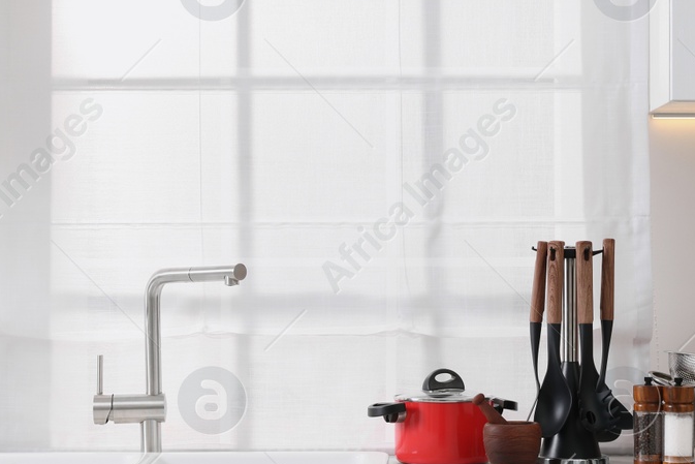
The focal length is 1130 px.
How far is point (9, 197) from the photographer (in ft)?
7.75

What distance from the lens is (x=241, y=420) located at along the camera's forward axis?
2.32 meters

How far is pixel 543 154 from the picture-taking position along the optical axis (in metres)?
2.30

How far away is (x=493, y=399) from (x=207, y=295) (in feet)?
2.05

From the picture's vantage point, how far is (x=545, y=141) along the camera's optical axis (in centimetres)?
230

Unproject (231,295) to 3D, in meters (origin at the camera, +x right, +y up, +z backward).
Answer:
(-0.24, -0.13, -2.34)

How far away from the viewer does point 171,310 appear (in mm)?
2347

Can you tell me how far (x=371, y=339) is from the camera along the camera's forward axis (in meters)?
2.32

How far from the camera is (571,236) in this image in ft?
7.55

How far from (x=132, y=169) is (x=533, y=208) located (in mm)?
830

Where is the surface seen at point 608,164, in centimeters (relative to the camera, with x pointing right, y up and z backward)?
(54, 14, -229)

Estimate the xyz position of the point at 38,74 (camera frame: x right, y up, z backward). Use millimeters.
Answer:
(-635, 325, -2360)

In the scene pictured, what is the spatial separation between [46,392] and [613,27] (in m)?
1.38

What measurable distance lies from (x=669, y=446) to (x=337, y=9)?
109cm

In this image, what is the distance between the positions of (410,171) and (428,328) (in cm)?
33

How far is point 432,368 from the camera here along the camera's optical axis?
2309 millimetres

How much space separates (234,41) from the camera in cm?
235

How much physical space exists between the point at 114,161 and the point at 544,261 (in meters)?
0.91
